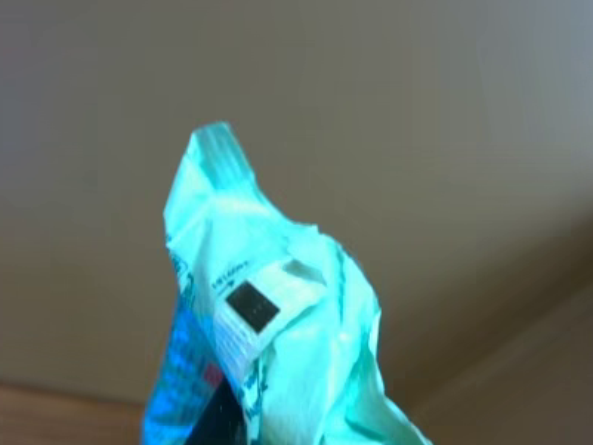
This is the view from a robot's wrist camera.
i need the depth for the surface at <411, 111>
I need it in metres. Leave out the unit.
0.333

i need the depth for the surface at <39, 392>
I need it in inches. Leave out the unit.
15.6

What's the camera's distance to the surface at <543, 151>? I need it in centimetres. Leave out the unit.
42.1

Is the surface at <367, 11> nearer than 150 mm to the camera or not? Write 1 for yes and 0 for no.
0

